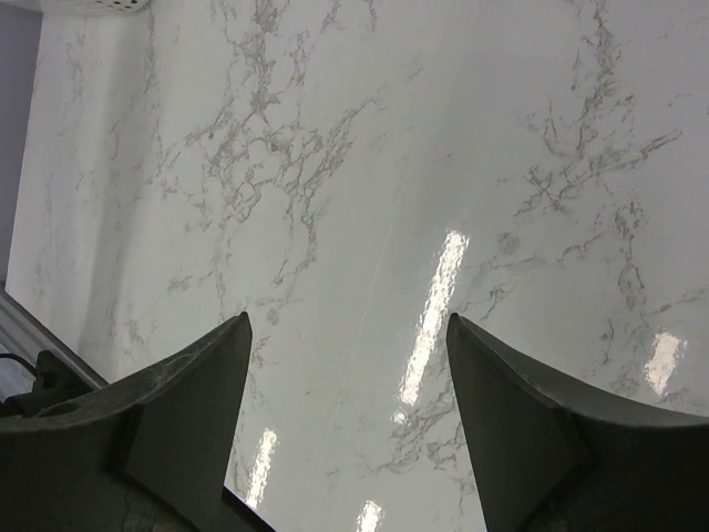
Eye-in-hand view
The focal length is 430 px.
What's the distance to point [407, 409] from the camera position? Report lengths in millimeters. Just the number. 292
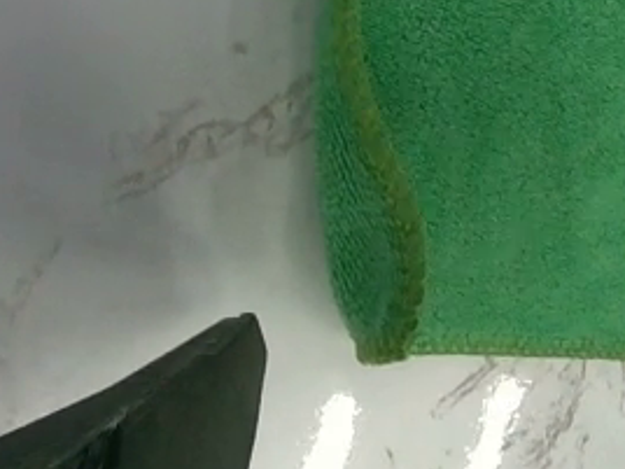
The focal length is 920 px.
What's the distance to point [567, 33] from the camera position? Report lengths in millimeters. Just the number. 165
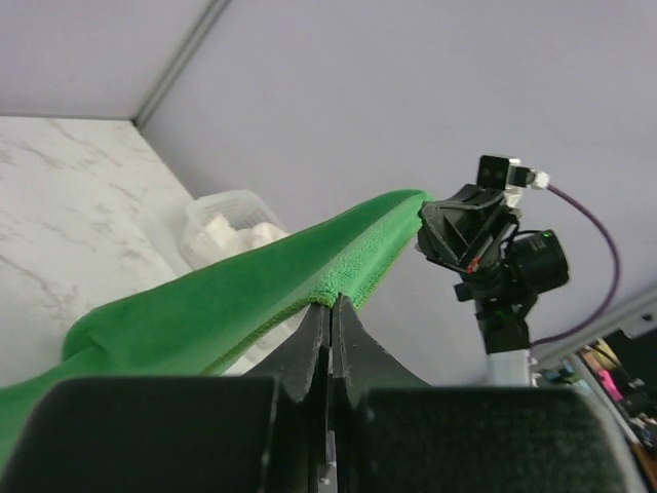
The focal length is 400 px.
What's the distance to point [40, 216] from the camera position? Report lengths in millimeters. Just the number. 637
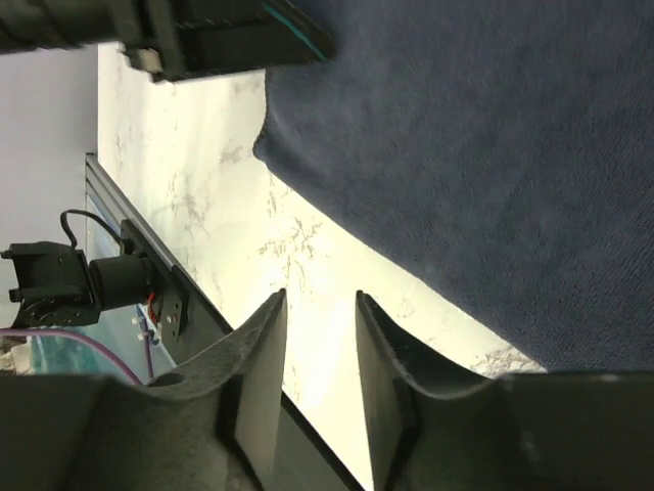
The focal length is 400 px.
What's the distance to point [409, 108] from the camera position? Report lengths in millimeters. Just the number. 200
